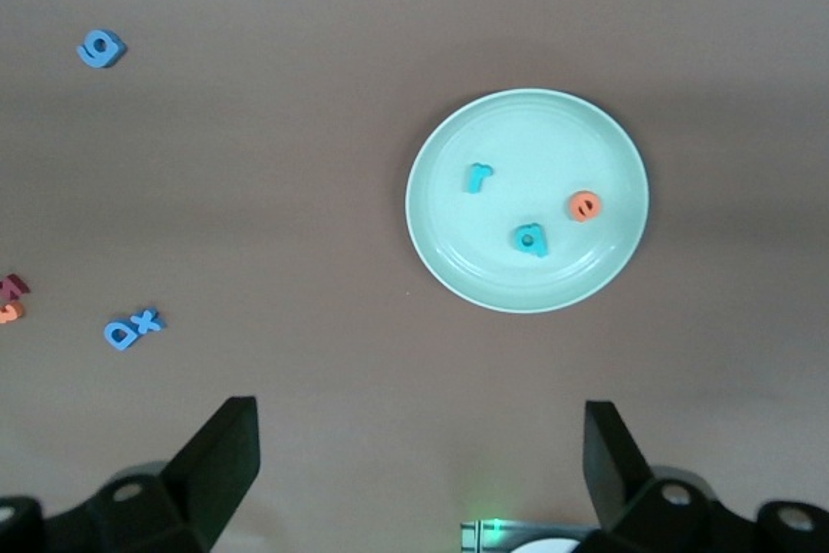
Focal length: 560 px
To face the blue plate located at (550, 147) head-on, the hand should translate 9 cm to the right and 8 cm up.
For the fingertips to be even with the blue plate located at (550, 147), the arm must advance 30 cm.
